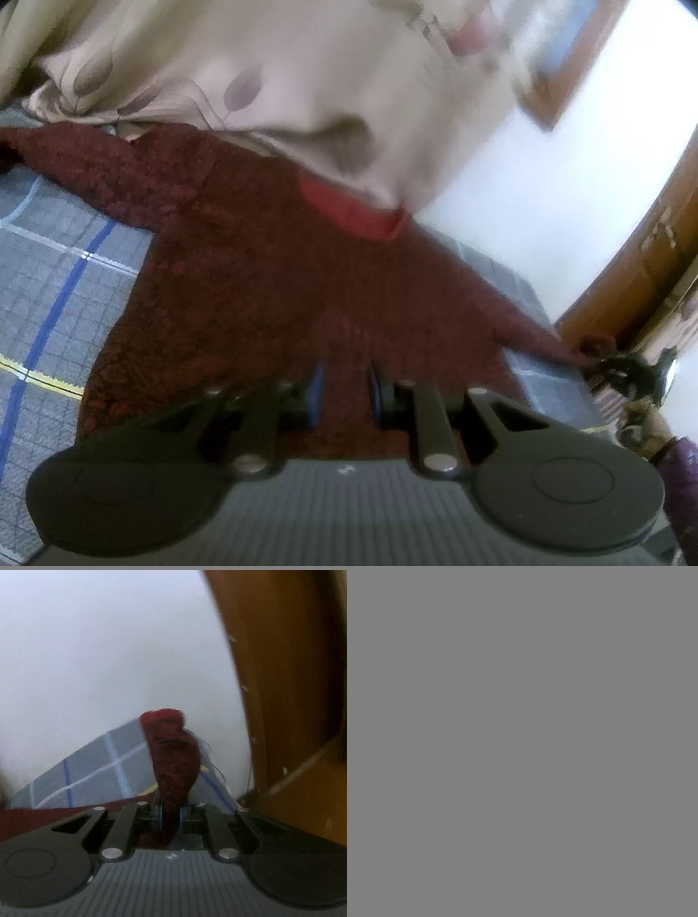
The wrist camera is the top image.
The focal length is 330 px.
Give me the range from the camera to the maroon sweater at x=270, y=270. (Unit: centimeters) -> About 25.9 centimeters from the camera.
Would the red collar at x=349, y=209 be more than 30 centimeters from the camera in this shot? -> yes
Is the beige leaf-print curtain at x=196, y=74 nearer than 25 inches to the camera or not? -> yes
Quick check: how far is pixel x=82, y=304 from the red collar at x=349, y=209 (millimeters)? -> approx 356 millimeters
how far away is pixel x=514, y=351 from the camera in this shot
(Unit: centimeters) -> Roughly 42.9 centimeters from the viewpoint.
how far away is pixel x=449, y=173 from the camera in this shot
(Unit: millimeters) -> The camera is 500 millimeters from pixel x=449, y=173.
